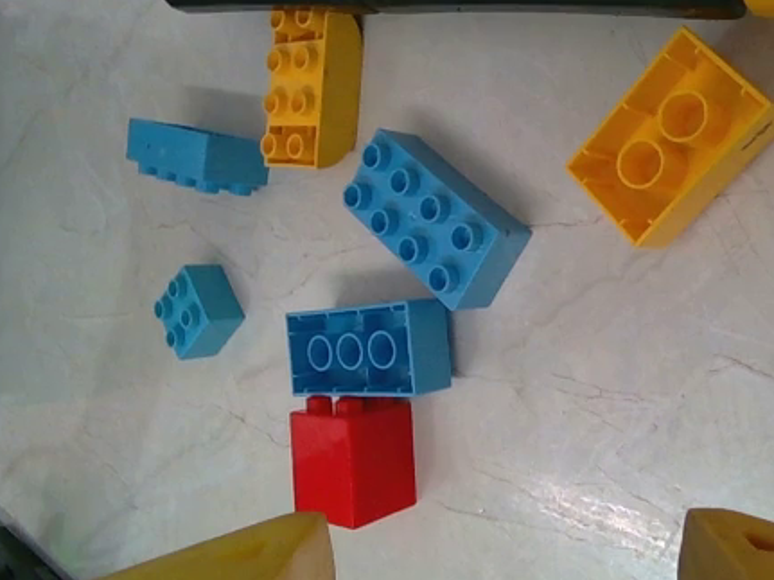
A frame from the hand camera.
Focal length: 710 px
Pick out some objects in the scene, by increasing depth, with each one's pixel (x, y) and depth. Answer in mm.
- blue toy brick: [458, 241], 221 mm
- blue toy brick: [399, 349], 237 mm
- red toy brick: [352, 458], 240 mm
- yellow toy brick: [315, 60], 260 mm
- blue toy brick: [207, 162], 285 mm
- blue toy brick: [198, 311], 311 mm

